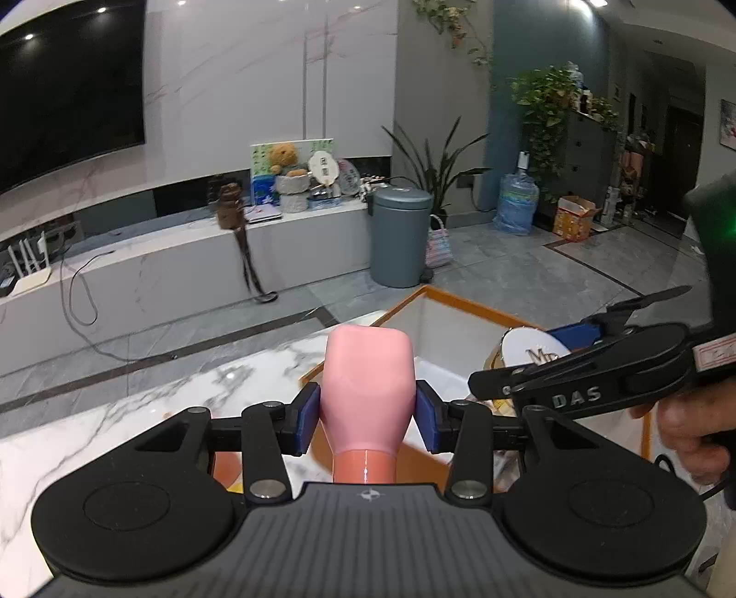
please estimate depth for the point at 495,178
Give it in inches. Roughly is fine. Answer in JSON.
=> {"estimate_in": 85}
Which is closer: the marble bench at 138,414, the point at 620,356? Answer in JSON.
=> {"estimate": "point at 620,356"}
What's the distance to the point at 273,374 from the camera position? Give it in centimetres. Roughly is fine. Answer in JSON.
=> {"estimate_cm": 43}
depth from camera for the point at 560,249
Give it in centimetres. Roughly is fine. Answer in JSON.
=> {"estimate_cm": 201}
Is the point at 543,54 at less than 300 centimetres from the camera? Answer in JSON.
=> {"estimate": true}
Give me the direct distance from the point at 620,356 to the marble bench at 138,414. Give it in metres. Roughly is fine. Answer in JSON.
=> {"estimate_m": 0.47}
